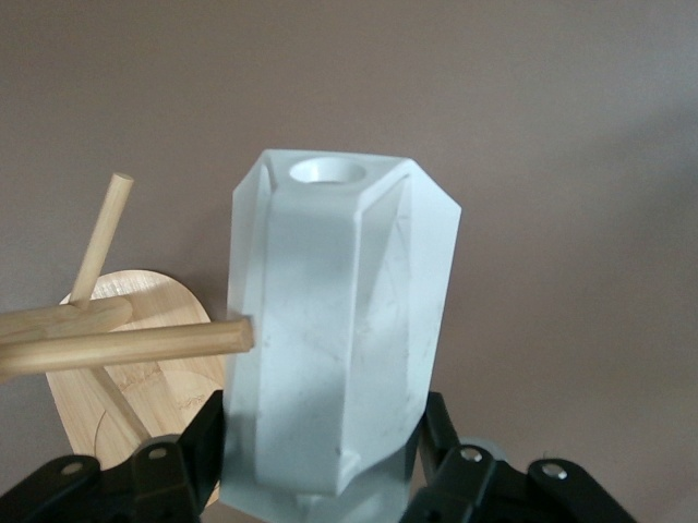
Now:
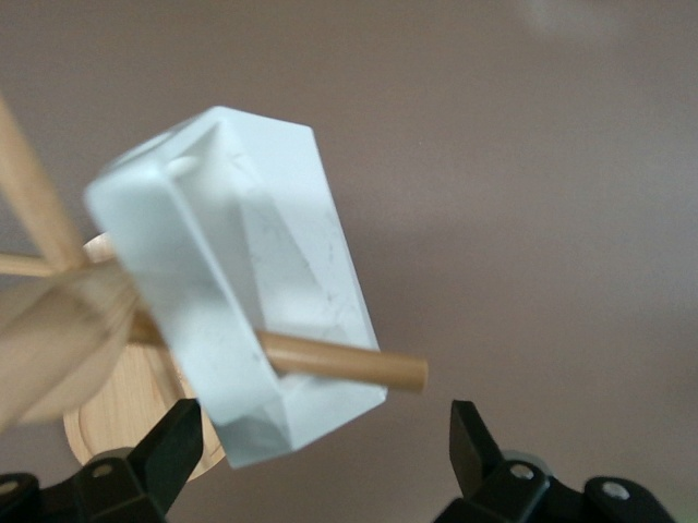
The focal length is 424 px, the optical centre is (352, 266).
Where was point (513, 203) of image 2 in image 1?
[456, 151]
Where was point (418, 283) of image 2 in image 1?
hidden
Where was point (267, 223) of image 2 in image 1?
moved
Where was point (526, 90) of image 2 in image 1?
[435, 41]
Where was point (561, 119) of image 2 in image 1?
[479, 57]
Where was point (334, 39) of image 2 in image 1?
[231, 53]
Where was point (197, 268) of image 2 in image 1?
moved
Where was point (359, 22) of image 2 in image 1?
[250, 29]
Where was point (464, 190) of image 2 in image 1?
[402, 154]
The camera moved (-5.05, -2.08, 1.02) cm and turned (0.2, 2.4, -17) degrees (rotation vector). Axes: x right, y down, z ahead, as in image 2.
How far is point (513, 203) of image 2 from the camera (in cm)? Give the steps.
Same point in image 1: (456, 151)
Lens distortion: small
With the camera's turn undone = (456, 151) rotated by (-0.2, -2.4, 17) degrees = (466, 186)
Shift in x = 466 - 513 = -47 px
Pixels from centre = 466 - 352 = 114 px
Depth = (focal length * move right - pixels from centre * move ahead) / shift = (424 * (-5.05) - 114 * 1.02) / (-47) = (-2141.2 - 116.28) / (-47) = -2257.48 / (-47) = 48.0 cm
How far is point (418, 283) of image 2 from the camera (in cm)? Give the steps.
Same point in image 1: hidden, so can't triangulate
Depth: about 43.9 cm
